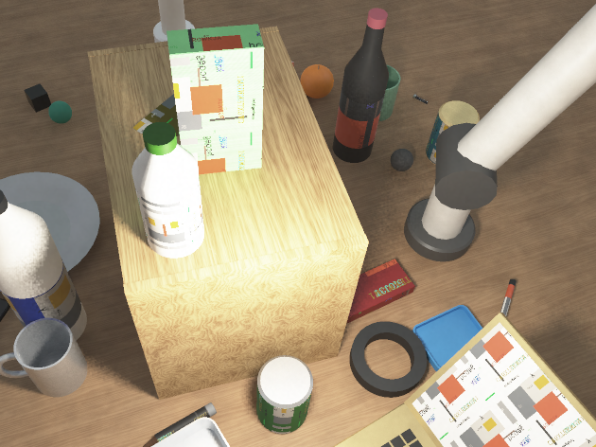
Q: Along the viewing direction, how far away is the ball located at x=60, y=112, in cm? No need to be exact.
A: 118
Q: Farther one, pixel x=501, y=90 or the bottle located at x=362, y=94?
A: pixel x=501, y=90
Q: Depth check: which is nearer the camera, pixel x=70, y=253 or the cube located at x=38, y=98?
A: pixel x=70, y=253
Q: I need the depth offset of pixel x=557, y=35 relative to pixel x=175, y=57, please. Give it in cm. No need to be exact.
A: 86
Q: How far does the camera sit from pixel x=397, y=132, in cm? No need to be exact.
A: 126
